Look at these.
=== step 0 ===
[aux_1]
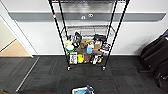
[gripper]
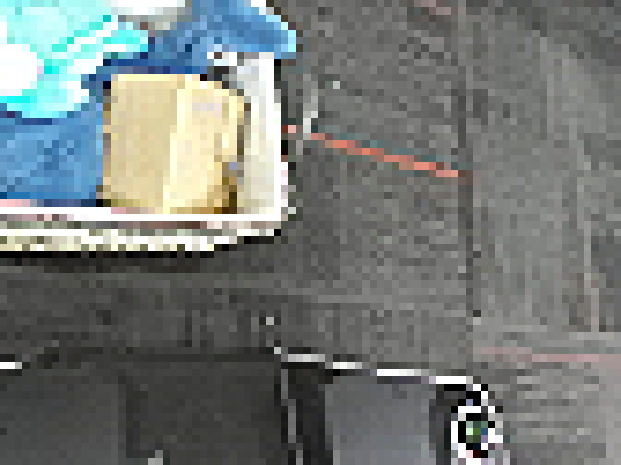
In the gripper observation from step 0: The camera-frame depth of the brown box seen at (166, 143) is 638 millimetres.
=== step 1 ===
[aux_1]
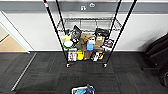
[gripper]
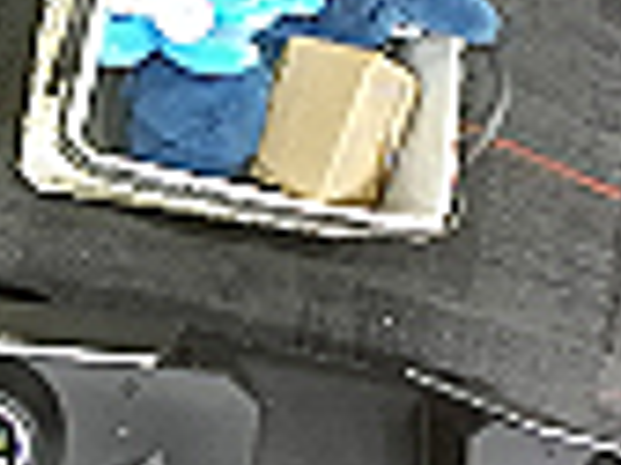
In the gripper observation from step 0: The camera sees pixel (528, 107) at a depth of 1393 millimetres.
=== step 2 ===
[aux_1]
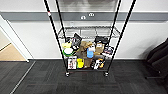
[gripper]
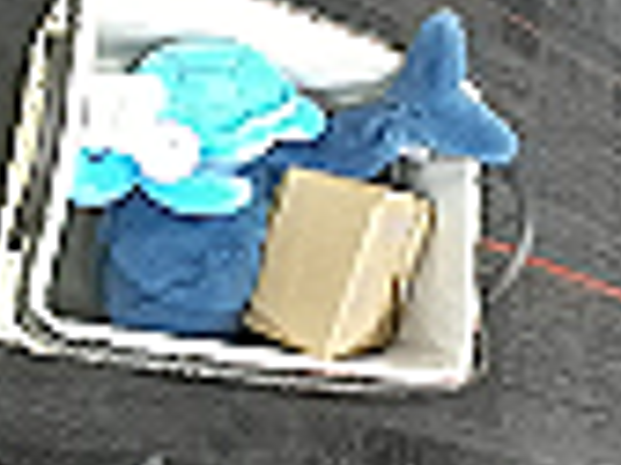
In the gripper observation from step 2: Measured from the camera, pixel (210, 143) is 515 millimetres away.
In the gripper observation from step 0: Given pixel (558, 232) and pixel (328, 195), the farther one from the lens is pixel (558, 232).
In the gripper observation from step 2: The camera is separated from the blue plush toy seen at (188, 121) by 509 millimetres.
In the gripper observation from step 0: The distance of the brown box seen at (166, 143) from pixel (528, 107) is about 969 millimetres.
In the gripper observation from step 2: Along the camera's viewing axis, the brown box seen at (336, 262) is 511 millimetres out.
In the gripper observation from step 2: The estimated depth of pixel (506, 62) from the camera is 932 millimetres.
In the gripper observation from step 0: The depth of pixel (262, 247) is 928 millimetres.
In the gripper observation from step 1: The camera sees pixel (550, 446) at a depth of 586 millimetres.
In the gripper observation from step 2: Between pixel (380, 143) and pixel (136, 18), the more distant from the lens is pixel (380, 143).
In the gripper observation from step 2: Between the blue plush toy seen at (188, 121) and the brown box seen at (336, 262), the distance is 158 millimetres.
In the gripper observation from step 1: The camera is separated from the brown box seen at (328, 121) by 580 millimetres.
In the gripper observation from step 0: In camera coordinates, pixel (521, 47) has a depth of 1415 millimetres.
